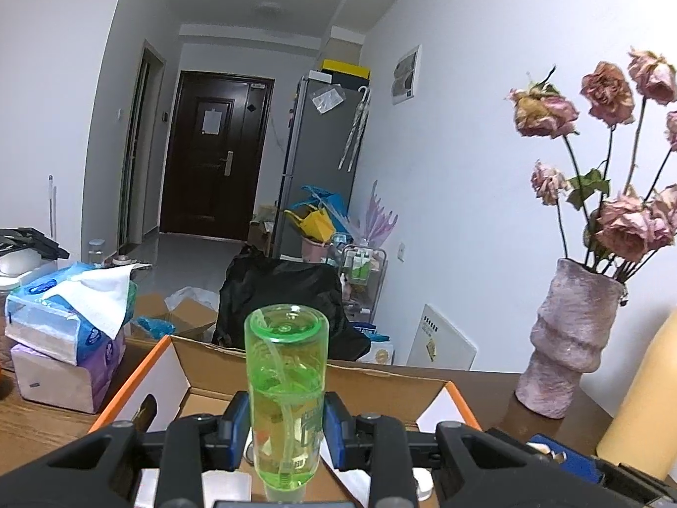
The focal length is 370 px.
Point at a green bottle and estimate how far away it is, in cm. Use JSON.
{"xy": [285, 337], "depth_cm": 12.2}
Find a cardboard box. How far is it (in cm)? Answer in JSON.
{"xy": [191, 378], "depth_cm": 41.2}
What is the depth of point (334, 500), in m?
0.30
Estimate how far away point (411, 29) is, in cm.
173.2
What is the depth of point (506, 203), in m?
1.00
